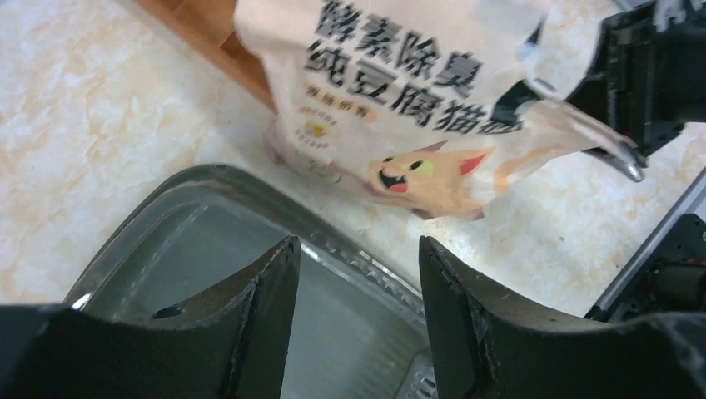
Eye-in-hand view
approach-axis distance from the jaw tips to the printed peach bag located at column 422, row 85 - 0.108 m
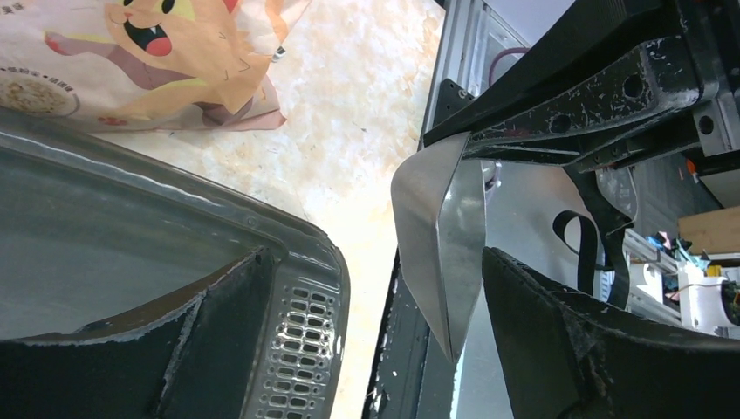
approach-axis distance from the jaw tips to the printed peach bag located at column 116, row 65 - 0.150 m
